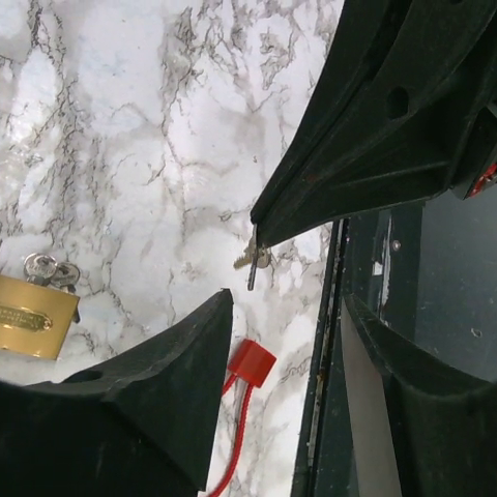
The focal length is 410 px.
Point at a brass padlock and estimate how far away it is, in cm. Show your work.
Location: (19, 316)
Endpoints: (12, 350), (29, 282)
Apparent size = √((29 − 12)² + (350 − 282)²) = 70 px
Physical size ≈ 4.3 cm
Depth = focal length × physical size / apparent size = 410 × 4.3 / 70 = 25.2 cm
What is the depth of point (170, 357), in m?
0.087
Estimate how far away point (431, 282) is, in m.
0.535
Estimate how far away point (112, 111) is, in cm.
32.9
